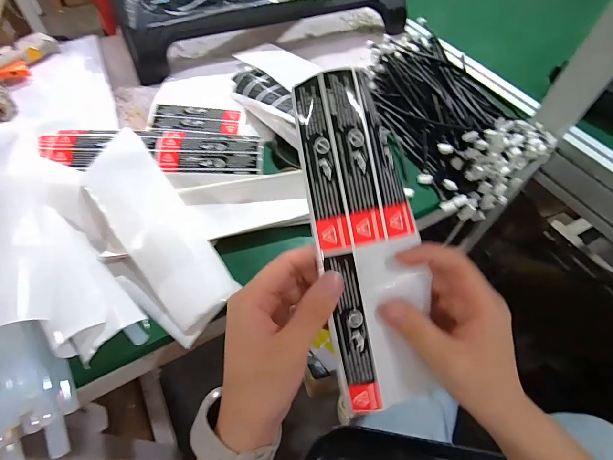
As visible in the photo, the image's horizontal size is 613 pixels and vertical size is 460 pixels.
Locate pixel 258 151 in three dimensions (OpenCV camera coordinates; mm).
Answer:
(-60, -99, 418)

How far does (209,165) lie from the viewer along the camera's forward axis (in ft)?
1.326

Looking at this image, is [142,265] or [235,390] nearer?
[235,390]

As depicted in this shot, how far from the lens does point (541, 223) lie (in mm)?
1296

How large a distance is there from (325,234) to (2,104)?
0.522 meters

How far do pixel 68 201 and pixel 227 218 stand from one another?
0.170 meters

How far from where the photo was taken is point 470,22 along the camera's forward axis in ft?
4.077

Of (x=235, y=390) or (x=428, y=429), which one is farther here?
(x=428, y=429)

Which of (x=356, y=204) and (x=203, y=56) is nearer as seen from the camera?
(x=356, y=204)

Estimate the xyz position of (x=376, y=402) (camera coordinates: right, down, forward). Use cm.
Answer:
(5.1, 12.5, 24.1)

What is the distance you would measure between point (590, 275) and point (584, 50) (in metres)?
1.195

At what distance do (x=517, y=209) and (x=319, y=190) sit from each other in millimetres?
1328

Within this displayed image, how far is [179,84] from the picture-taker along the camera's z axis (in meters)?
0.505

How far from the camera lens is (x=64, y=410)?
26.4cm

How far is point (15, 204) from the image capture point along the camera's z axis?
341 mm

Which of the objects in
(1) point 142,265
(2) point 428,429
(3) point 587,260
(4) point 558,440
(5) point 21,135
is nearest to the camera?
(4) point 558,440

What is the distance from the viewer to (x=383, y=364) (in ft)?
0.774

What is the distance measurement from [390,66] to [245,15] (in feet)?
0.806

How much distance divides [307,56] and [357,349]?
54.0 cm

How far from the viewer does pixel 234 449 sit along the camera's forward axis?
201 millimetres

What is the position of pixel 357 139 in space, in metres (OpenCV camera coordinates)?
(0.035, -0.062, 0.226)

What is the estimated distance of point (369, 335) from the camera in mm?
233

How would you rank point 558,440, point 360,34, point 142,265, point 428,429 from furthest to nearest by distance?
point 360,34, point 428,429, point 142,265, point 558,440
